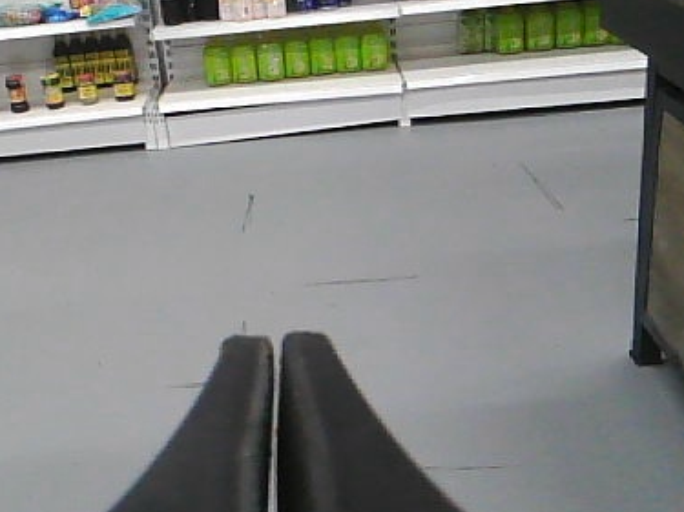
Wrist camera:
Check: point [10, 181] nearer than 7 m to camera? Yes
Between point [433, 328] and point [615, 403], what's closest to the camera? point [615, 403]
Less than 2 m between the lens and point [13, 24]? No
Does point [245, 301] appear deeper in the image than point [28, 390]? Yes
